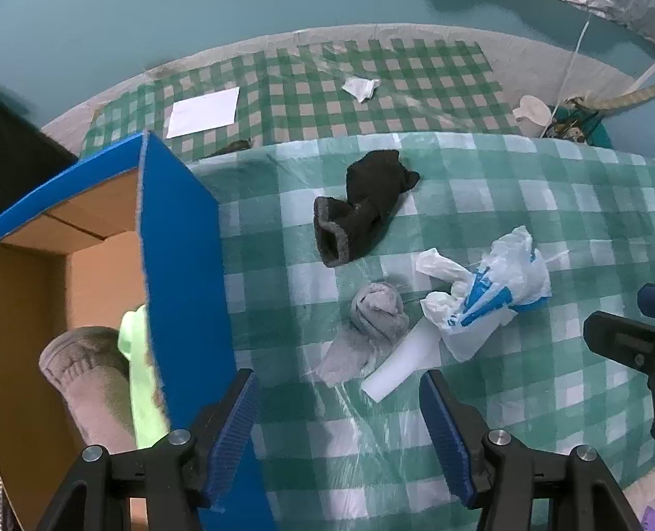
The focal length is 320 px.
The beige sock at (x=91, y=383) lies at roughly 5.8 inches from the camera.
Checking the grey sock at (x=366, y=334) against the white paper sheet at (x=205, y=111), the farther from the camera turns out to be the white paper sheet.
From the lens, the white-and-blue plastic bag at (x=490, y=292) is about 7.0 inches away.
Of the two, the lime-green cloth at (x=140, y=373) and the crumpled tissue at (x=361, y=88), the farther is the crumpled tissue.
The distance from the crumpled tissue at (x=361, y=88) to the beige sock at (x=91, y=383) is 28.2 inches.
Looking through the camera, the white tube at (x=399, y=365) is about 8.1 inches away.
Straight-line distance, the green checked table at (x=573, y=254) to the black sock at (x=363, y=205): 7.9 inches.
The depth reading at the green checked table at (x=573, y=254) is 8.8 inches.
